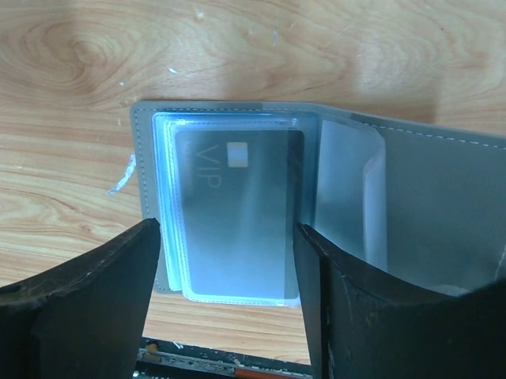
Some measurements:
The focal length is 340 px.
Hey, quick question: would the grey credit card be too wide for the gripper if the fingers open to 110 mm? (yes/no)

No

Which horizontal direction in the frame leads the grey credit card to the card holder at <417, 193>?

Right

